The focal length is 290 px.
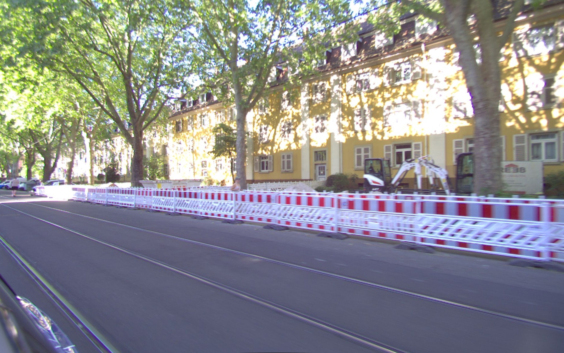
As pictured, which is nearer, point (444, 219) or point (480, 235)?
point (480, 235)

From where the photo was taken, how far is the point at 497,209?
214 inches

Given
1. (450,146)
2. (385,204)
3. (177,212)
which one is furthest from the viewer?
(450,146)

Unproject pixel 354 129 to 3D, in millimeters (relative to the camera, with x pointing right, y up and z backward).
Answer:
(6141, 3542, -23330)

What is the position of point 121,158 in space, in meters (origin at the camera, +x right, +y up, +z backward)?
(-29.43, 3.12, -55.35)

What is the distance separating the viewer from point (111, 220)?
11247 mm

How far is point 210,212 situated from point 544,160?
17824mm

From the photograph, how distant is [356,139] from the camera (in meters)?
23.2

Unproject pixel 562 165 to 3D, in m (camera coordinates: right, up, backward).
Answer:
(15.02, 0.54, -15.48)

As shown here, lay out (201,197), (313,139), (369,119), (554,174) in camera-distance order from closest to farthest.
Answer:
(201,197) → (554,174) → (369,119) → (313,139)

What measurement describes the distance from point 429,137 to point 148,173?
3510 cm

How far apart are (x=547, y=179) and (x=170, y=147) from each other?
4039 centimetres

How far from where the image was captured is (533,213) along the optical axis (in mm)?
5091

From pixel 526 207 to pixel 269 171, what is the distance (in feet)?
81.5

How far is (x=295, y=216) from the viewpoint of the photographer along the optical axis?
10468 millimetres

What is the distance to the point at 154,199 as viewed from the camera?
14.4 metres

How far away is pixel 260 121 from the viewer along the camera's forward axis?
30.4 meters

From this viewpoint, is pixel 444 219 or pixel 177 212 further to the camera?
pixel 177 212

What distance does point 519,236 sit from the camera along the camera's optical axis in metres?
6.00

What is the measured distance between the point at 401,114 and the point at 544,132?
7.96 meters

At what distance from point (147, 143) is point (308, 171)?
108 ft

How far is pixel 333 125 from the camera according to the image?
24.5 metres

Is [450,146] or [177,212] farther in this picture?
[450,146]
